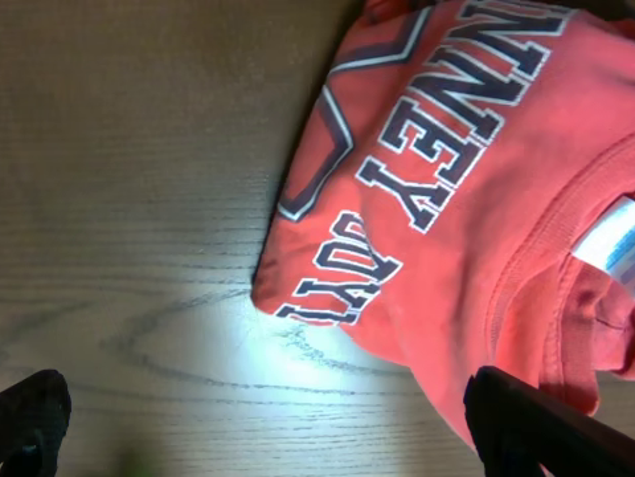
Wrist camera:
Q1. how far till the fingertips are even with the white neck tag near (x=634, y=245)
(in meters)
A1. Looks like 0.094 meters.

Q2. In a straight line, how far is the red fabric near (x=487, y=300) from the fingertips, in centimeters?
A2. Around 13.5 centimeters to the red fabric near (x=487, y=300).

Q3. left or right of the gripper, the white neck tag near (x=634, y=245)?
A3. The white neck tag near (x=634, y=245)? right.

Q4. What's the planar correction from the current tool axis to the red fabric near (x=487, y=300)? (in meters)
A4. Move the gripper 0.097 meters right and 0.035 meters down.

